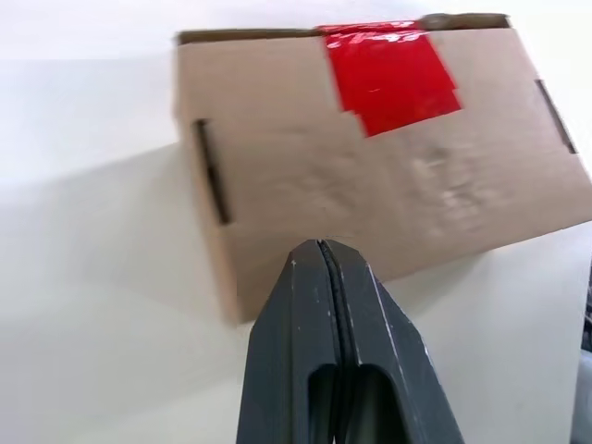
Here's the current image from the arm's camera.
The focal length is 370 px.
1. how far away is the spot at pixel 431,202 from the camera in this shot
Somewhere near 11.4 cm.
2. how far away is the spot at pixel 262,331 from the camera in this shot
Somewhere near 6.3 cm.
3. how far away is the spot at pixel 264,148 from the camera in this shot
Somewhere near 10.6 cm.
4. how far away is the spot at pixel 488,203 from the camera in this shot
Somewhere near 11.9 cm.
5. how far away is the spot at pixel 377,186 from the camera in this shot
Somewhere near 11.0 cm.
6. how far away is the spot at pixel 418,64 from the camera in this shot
Somewhere near 12.9 cm.
